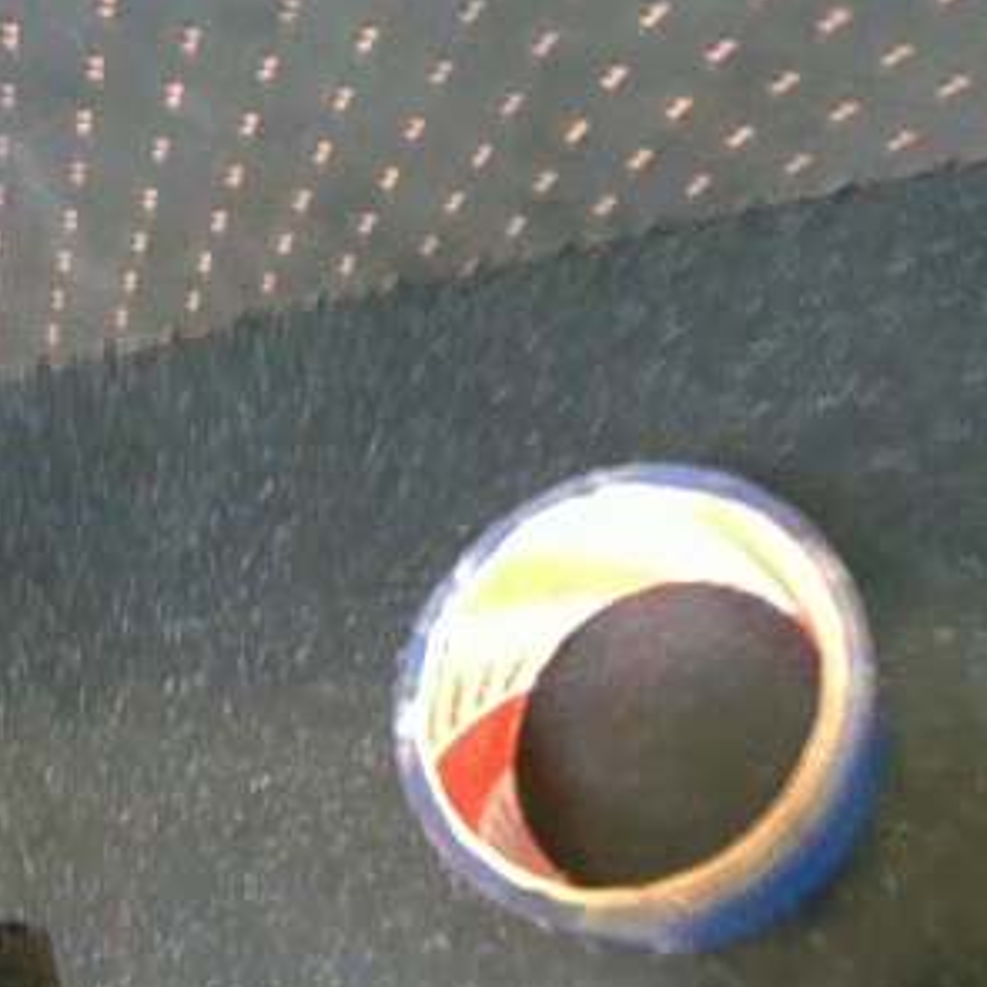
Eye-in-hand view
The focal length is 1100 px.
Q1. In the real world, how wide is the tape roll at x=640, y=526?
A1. 9.1 centimeters or so.

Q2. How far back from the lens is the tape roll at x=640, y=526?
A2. Maybe 23.3 centimeters.

